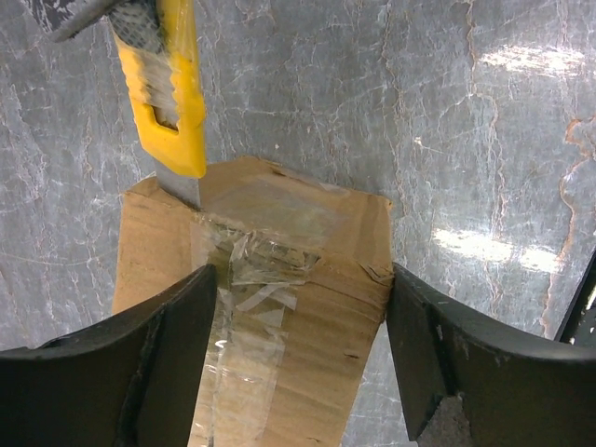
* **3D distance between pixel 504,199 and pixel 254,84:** 185 mm
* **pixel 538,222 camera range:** 233 mm
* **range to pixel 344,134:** 249 mm
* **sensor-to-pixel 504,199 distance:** 235 mm
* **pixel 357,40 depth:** 232 mm
